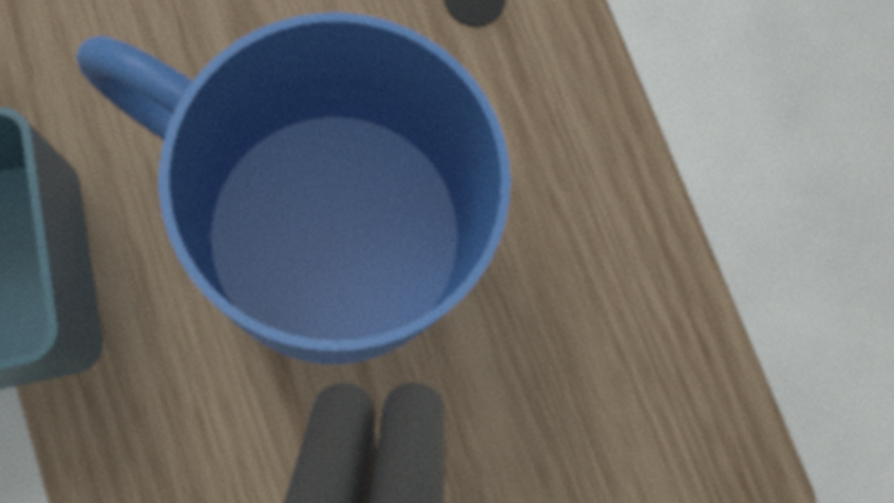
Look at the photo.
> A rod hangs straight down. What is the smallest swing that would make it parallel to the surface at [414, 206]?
approx. 90 degrees
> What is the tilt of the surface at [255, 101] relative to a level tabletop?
approx. 89 degrees
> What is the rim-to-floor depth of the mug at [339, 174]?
approx. 77mm
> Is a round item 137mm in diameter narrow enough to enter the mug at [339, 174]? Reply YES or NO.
NO
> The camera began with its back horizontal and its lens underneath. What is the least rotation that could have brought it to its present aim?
approx. 12 degrees
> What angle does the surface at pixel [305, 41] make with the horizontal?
approx. 90 degrees
